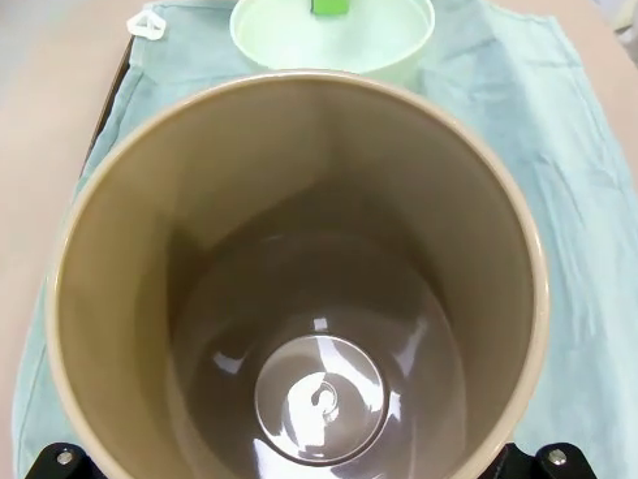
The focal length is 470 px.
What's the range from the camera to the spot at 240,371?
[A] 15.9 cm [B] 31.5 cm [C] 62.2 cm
A
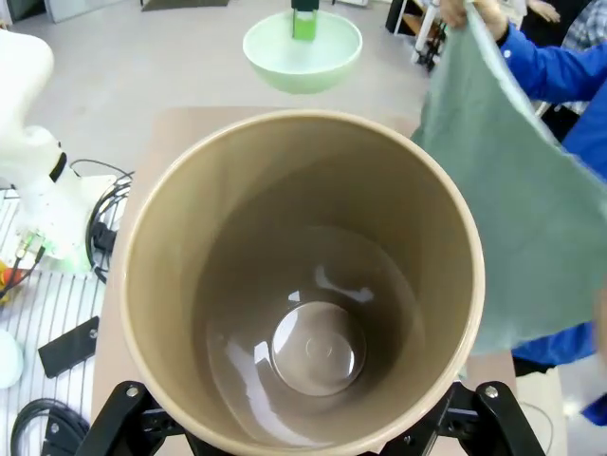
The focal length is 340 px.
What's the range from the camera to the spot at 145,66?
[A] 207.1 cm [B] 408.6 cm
A
